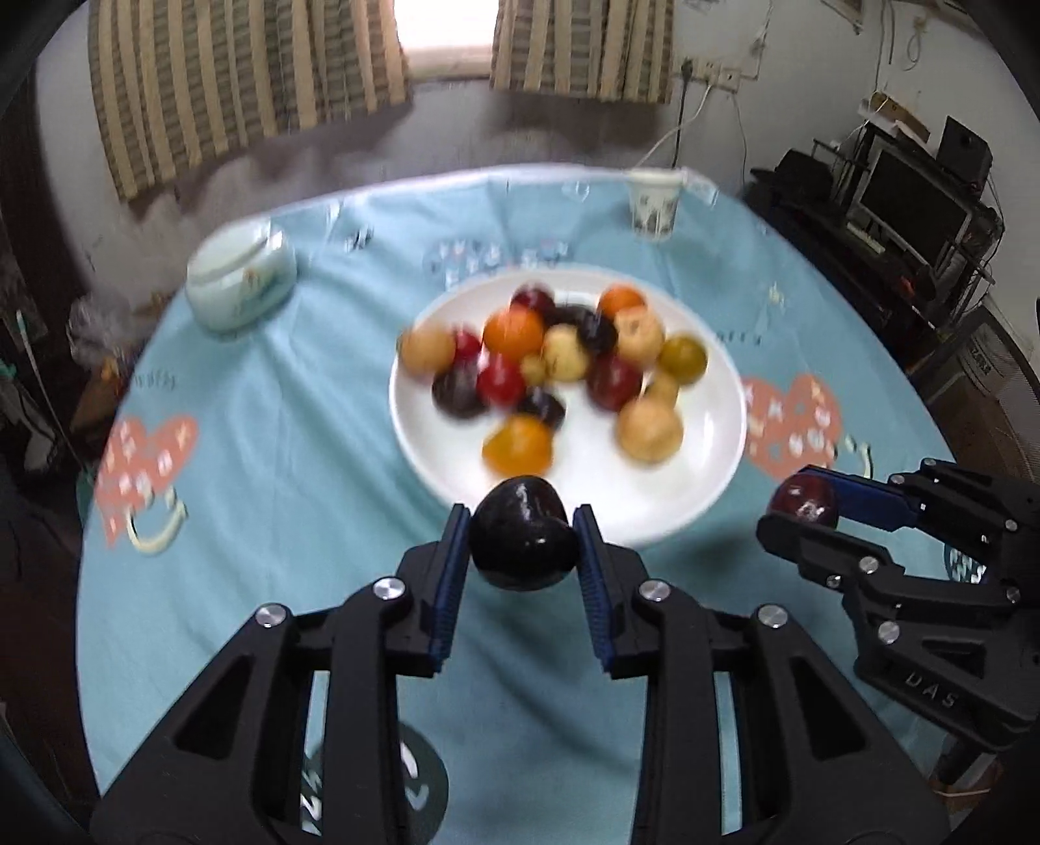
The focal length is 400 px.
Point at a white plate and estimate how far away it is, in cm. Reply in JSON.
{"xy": [637, 503], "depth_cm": 24.1}
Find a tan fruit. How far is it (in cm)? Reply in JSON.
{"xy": [648, 432], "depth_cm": 24.1}
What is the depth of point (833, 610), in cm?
19.3
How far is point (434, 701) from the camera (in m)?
0.17
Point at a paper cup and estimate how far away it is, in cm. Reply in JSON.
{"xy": [655, 189], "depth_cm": 39.4}
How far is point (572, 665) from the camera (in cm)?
18.8
